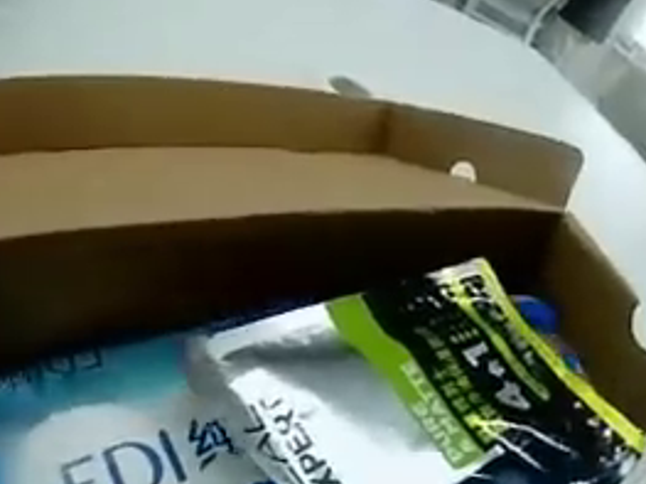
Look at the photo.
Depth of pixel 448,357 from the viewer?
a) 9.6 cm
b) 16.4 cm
b
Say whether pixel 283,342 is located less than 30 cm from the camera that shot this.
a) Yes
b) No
a
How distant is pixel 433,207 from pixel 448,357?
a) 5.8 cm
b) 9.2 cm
a
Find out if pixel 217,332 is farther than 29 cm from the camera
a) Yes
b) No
b
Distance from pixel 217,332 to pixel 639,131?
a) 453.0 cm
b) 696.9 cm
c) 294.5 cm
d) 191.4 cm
a
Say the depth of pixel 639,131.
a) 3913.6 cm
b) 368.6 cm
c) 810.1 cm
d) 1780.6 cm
b
